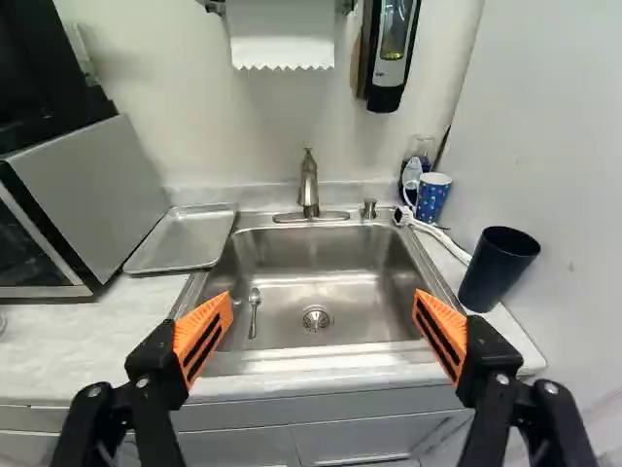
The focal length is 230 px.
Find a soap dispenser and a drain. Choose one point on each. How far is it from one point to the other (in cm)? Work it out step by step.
Soap dispenser: at (390, 19), depth: about 49.4 cm
Drain: at (316, 320), depth: about 72.2 cm
Offset in the image plane: about 74.4 cm
Depth offset = 72.2 - 49.4 = 22.8 cm
Straight-line distance = sqrt(offset in the image plane^2 + depth offset^2) = sqrt(74.4^2 + 22.8^2) = 77.8 cm
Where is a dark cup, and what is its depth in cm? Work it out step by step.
Location: (496, 271)
Edges: (462, 302), (519, 231)
Size in the image = sqrt((519 - 462)^2 + (302 - 231)^2) = 91 px
True size: about 17.6 cm
Distance from the camera = focal length * true size / size in the image = 230 * 17.6 / 91 = 44.5 cm
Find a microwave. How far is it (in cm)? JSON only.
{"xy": [83, 197], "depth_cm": 47.3}
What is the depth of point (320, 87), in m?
0.650
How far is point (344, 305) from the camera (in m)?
0.756
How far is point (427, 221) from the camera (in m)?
0.736
